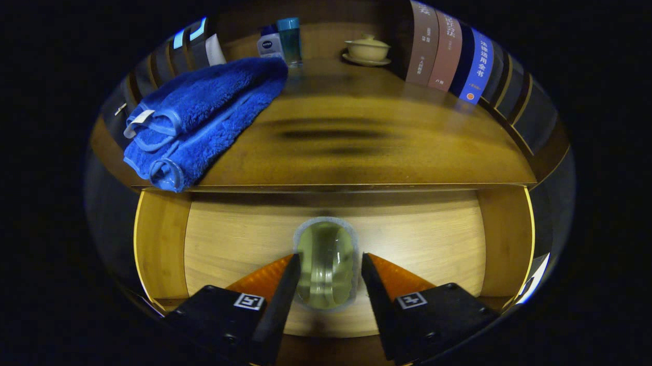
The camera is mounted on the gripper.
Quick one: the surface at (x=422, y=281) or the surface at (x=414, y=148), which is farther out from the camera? The surface at (x=414, y=148).
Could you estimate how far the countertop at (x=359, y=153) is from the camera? Around 10.2 cm.
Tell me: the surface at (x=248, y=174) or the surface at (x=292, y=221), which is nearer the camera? The surface at (x=248, y=174).
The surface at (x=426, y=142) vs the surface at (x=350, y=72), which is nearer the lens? The surface at (x=426, y=142).
